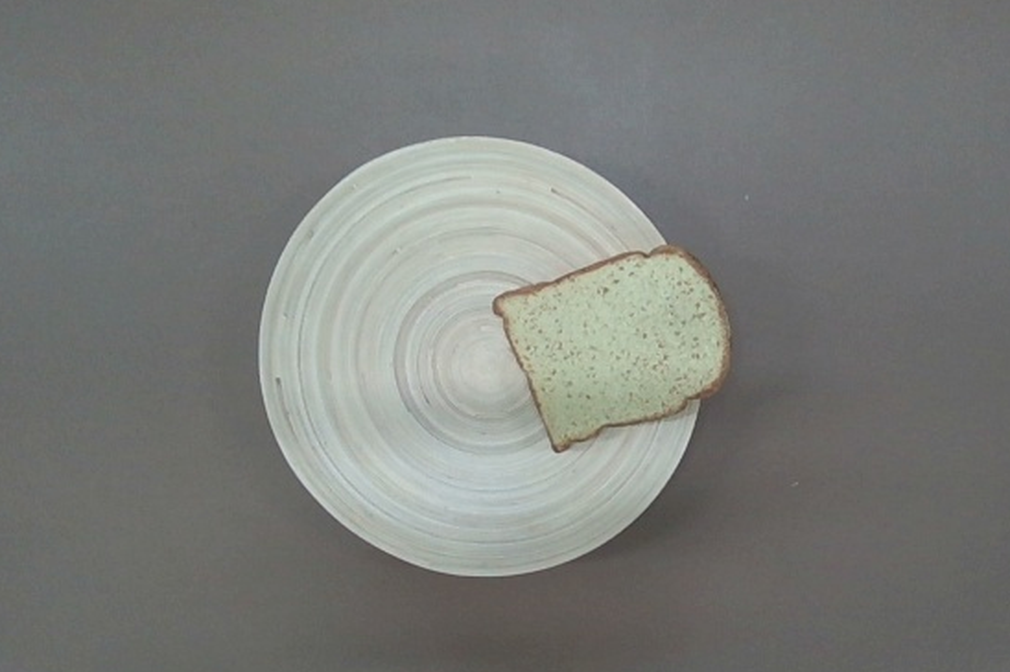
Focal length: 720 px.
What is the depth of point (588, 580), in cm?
56.7
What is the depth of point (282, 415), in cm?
49.5
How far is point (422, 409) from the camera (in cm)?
52.0
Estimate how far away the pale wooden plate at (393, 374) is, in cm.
49.3
